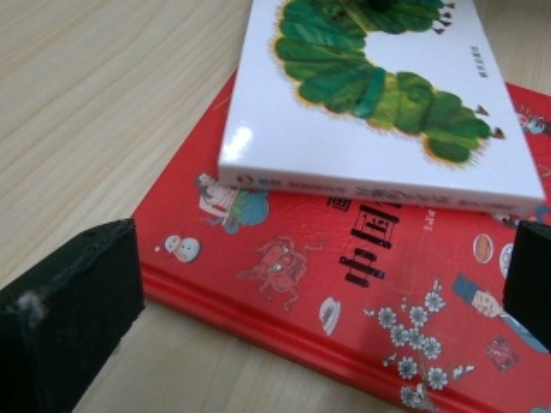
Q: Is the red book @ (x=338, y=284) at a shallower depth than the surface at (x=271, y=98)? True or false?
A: true
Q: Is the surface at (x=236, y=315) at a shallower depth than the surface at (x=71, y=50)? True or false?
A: true
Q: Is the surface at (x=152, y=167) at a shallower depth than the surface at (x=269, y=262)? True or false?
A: false
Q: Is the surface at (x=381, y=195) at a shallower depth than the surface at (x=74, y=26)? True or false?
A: true
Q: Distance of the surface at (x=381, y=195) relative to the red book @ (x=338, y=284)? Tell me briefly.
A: It's about 4.1 centimetres.
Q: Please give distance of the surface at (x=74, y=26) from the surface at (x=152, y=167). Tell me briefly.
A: Estimated: 11.7 centimetres.
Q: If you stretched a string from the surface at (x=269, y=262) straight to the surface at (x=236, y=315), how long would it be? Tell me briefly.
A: Looks like 2.3 centimetres.
